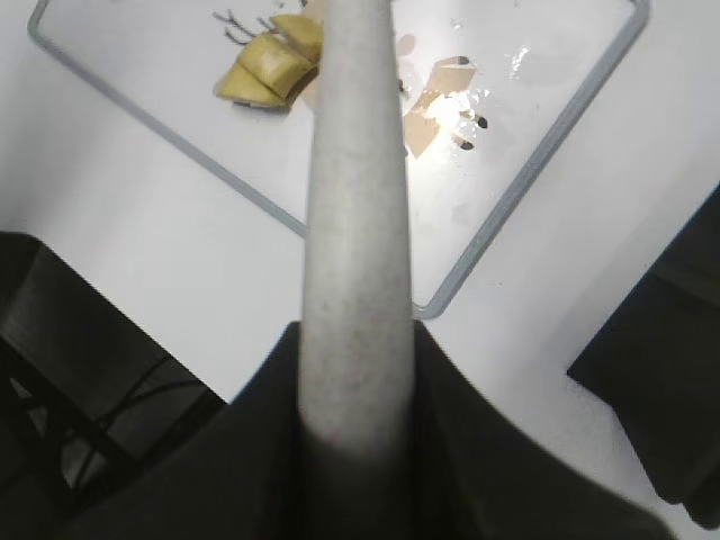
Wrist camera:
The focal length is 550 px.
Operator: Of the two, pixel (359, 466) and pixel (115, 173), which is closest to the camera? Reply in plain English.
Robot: In the depth comparison of pixel (359, 466) and pixel (115, 173), the closer one is pixel (359, 466).
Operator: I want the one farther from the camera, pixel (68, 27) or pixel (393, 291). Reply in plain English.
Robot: Given pixel (68, 27) and pixel (393, 291), the farther one from the lens is pixel (68, 27).
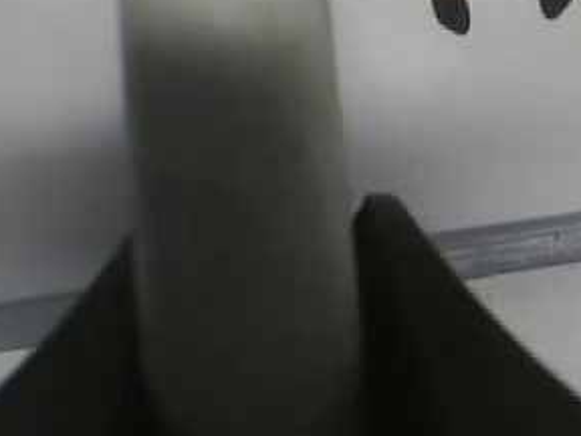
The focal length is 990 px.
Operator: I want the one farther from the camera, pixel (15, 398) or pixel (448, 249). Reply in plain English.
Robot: Given pixel (15, 398) and pixel (448, 249), the farther one from the lens is pixel (448, 249).
